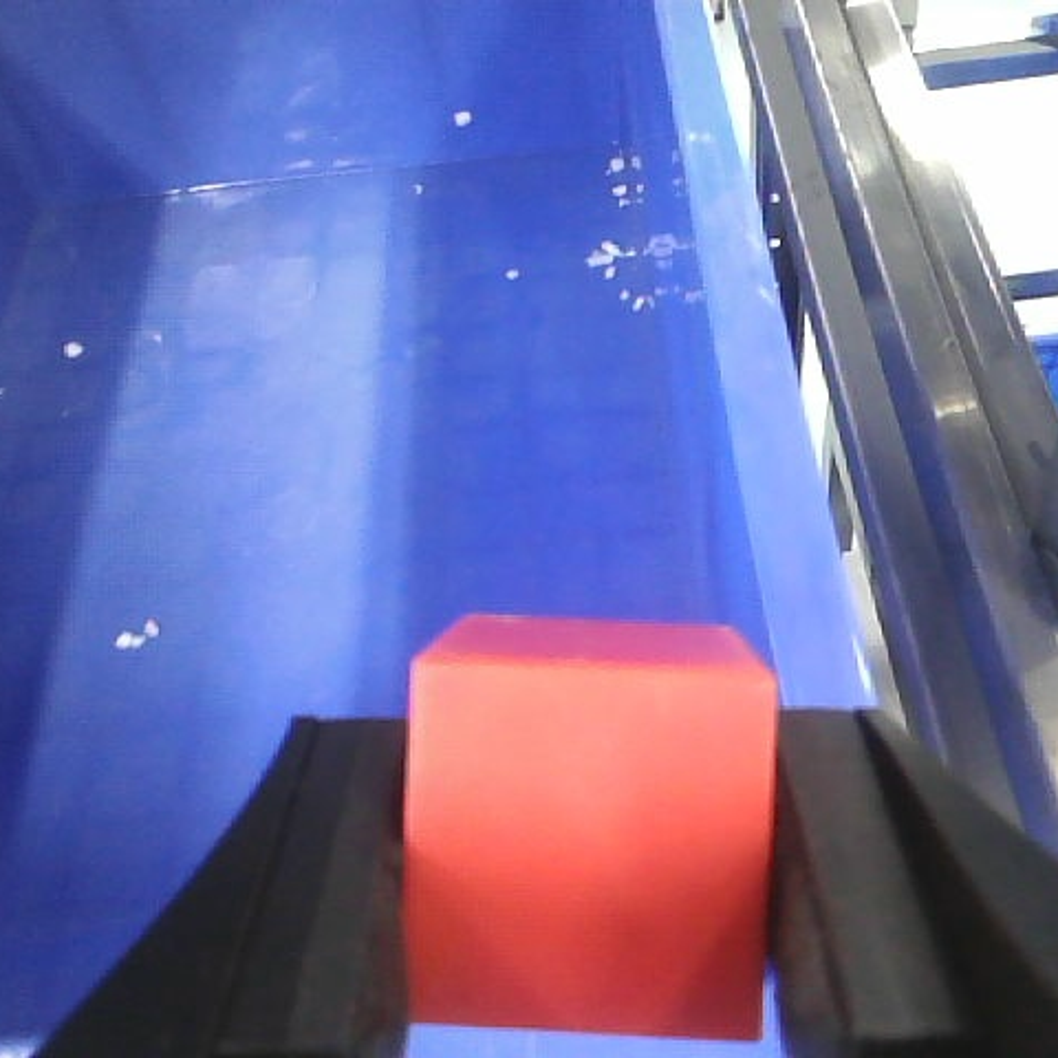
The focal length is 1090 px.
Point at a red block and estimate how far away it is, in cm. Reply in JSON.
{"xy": [589, 858], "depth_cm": 9.8}
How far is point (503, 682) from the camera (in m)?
0.097
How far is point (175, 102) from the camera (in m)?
0.536
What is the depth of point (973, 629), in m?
0.391
